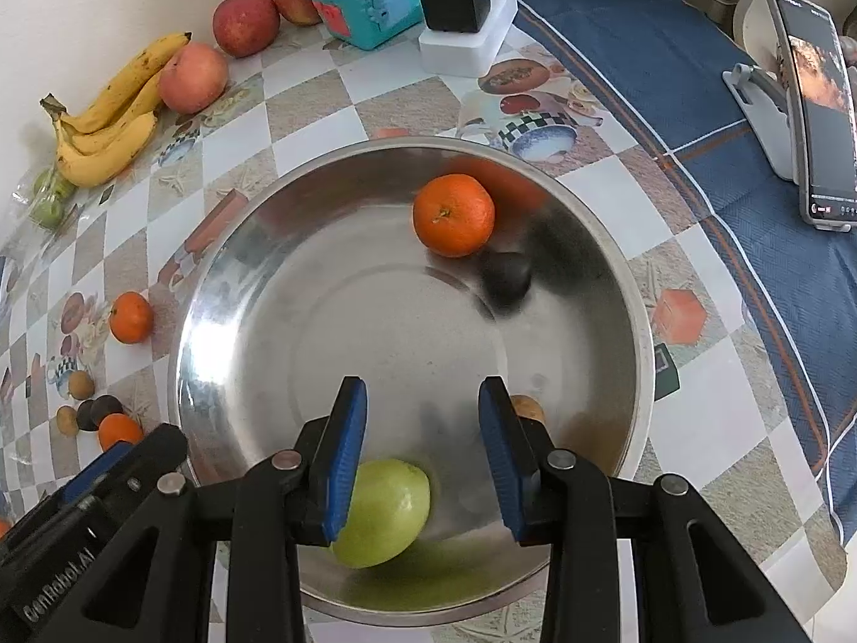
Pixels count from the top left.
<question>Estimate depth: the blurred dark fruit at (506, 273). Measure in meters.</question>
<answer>0.178 m</answer>
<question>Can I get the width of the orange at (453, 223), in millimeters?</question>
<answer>39 mm</answer>
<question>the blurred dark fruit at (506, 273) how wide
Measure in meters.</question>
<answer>0.025 m</answer>
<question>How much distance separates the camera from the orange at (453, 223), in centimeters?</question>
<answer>17.2 cm</answer>
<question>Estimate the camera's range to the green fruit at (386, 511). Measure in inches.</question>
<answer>5.1 in</answer>
